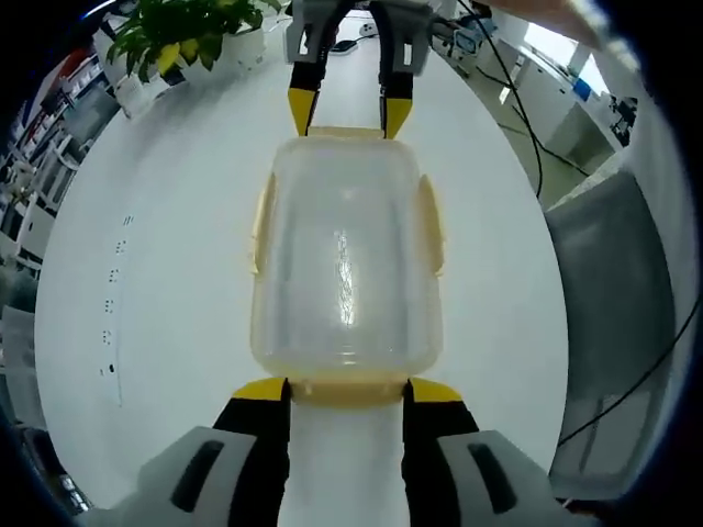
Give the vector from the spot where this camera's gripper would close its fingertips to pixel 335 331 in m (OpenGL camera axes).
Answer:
(-0.006, 0.010, -0.033)

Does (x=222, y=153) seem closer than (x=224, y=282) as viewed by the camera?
No

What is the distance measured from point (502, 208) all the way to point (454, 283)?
133 mm

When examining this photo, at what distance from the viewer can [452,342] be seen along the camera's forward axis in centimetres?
18.9

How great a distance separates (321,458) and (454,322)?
0.172 m

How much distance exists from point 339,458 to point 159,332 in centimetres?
21.8

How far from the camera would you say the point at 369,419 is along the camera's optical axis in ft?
0.547

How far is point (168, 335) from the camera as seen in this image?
0.180 metres

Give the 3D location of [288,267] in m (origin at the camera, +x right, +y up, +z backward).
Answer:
(-0.044, 0.004, -0.168)

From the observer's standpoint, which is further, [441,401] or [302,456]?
[302,456]

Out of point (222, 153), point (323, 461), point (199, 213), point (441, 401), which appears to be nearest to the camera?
point (441, 401)

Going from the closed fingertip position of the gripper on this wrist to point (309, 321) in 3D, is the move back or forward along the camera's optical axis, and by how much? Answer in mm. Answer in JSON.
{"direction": "forward", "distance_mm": 35}

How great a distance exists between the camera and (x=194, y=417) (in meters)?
0.157

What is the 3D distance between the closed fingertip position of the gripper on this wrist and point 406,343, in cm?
5.6

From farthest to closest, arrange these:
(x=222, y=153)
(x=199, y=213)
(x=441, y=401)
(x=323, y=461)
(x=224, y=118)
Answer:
(x=224, y=118), (x=222, y=153), (x=199, y=213), (x=323, y=461), (x=441, y=401)

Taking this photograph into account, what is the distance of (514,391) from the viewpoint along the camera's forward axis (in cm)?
17.1

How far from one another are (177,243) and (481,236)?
340mm

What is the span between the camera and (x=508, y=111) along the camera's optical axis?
1.598 m

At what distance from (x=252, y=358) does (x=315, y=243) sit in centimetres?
11.3

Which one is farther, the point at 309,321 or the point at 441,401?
the point at 309,321

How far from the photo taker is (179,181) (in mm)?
239

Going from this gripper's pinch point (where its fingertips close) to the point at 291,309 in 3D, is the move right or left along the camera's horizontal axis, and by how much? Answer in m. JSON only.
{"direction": "left", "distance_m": 0.038}

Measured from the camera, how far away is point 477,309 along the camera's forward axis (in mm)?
198

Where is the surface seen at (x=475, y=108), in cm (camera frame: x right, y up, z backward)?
(24.0, 31.1, -30.9)

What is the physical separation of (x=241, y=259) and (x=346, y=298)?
11.4 cm

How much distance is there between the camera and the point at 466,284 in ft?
0.672

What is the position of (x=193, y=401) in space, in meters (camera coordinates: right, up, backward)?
(-0.150, -0.125, -0.162)
